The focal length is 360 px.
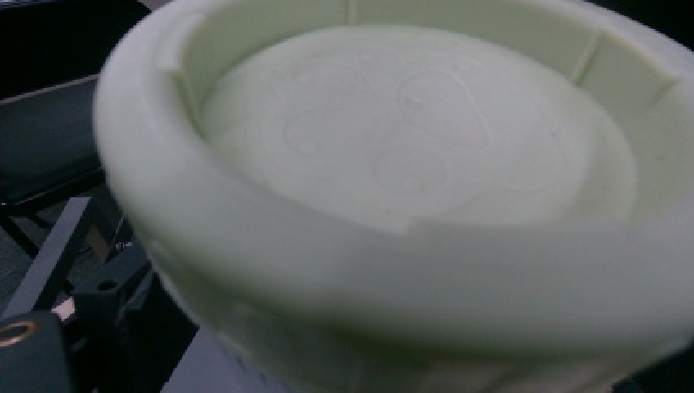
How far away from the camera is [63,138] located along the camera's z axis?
84.6cm

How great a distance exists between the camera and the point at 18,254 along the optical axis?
109.8cm

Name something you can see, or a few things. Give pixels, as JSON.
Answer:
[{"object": "lid", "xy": [410, 148]}]

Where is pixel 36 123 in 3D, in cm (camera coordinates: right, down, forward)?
(-76.6, -18.1, 87.0)

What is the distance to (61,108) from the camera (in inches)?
36.07

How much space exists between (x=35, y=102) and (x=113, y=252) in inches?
39.11

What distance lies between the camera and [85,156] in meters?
0.81

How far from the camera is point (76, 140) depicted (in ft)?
2.78

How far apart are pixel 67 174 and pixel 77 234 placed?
0.75 metres

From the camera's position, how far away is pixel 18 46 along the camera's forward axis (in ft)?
2.03

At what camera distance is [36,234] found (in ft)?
3.80

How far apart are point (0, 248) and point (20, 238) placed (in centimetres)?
44.6

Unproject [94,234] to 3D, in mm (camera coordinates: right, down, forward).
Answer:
(-159, 24, 222)

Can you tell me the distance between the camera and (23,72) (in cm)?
63.9

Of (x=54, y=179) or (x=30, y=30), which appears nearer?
(x=30, y=30)

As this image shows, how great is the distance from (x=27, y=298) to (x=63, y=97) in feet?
3.40

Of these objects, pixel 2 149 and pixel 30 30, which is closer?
pixel 30 30
